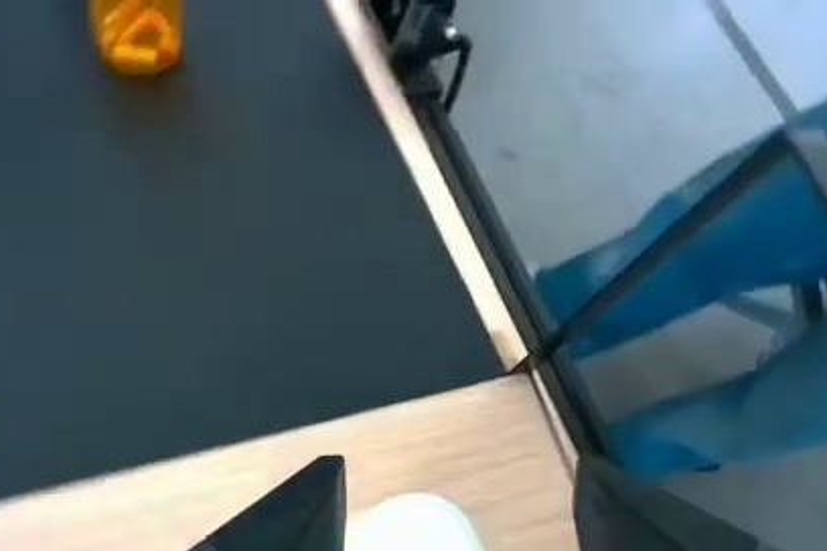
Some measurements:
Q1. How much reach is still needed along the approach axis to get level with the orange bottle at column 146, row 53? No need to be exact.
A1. approximately 10 in

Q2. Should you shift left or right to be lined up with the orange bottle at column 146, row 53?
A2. left

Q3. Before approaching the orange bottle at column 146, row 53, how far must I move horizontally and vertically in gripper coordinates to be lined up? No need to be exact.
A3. left 5 in, then up 4 in

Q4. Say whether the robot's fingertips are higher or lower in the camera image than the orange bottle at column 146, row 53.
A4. lower

